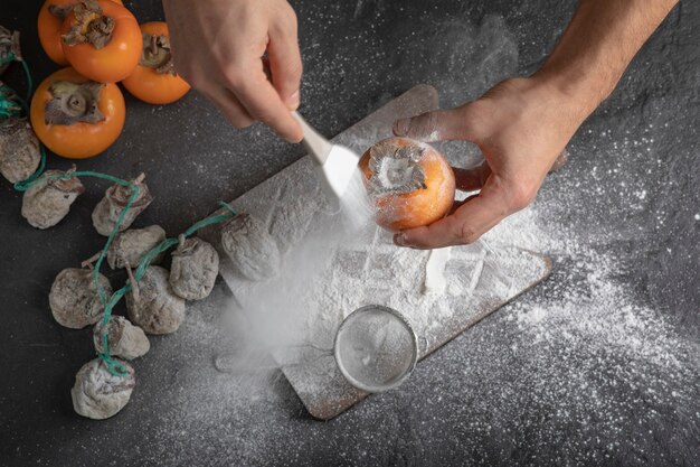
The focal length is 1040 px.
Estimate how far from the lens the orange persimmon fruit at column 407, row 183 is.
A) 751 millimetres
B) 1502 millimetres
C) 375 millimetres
A)

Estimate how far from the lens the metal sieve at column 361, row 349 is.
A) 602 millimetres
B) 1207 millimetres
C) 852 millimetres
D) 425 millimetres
C)

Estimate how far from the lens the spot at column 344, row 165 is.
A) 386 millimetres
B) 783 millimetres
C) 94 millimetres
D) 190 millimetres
B)

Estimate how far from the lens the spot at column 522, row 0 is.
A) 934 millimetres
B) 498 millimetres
A)

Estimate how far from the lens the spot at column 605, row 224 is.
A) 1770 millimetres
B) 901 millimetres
B)

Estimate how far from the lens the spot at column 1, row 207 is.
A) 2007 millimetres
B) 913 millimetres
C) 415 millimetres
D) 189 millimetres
B)

